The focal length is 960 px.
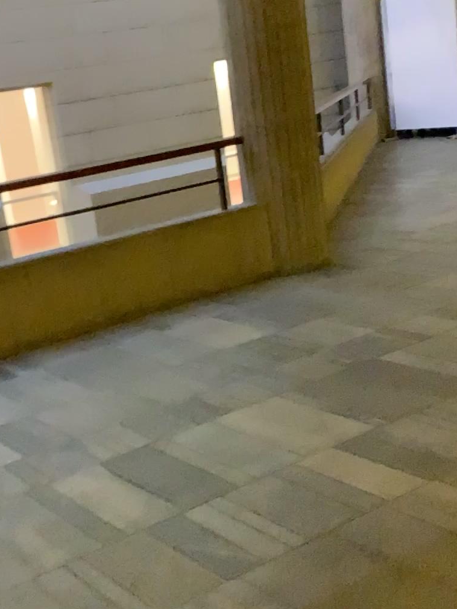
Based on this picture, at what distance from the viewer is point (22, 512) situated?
129 inches

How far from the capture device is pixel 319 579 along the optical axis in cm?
263

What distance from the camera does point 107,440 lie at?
152 inches

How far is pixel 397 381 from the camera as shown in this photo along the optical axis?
4099 millimetres

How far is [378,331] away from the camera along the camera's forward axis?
189 inches

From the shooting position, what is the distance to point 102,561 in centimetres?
287

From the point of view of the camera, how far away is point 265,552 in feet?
9.22

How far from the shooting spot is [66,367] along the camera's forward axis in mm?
4901

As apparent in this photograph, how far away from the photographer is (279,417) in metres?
3.86
